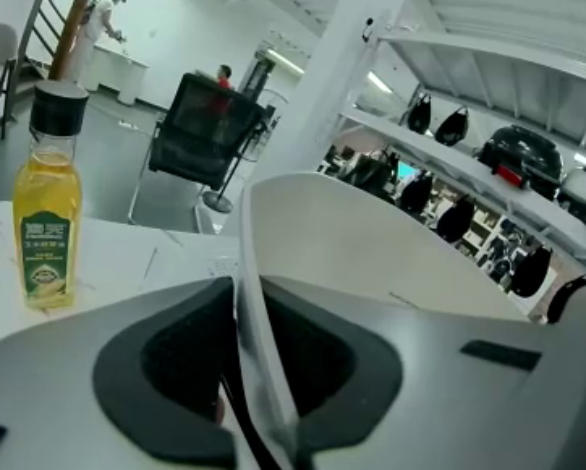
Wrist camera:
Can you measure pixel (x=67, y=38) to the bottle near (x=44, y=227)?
About 3.18 m.
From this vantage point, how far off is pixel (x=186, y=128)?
About 1.13 m.
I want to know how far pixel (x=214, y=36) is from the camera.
About 3.11 m.
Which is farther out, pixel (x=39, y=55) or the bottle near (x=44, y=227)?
Pixel (x=39, y=55).
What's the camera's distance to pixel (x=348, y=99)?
About 1.14 m.
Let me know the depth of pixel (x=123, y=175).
About 1.66 m.
